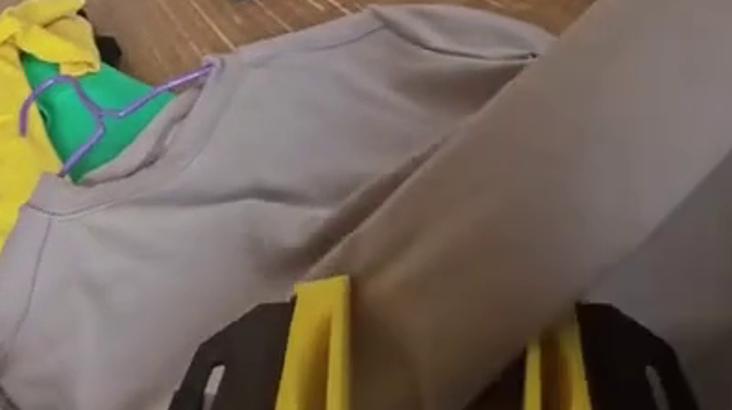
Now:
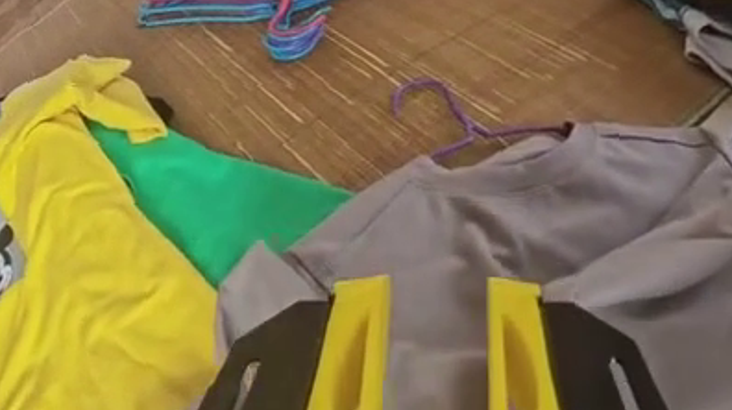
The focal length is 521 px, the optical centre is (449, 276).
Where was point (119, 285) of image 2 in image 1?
[6, 216]
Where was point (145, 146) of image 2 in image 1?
[73, 79]
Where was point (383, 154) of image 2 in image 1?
hidden
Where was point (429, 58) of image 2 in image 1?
out of view
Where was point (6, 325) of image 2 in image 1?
out of view
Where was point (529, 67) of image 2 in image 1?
out of view
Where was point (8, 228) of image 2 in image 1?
out of view
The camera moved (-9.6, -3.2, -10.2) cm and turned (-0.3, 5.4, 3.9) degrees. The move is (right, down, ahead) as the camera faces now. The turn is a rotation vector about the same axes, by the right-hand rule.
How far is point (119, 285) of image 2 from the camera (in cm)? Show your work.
In image 1: (6, 216)
Lens distortion: too large to triangulate
Estimated depth ≈ 37.2 cm
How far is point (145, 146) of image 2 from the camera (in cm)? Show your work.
In image 1: (73, 79)
Lens distortion: too large to triangulate
Estimated depth ≈ 45.8 cm
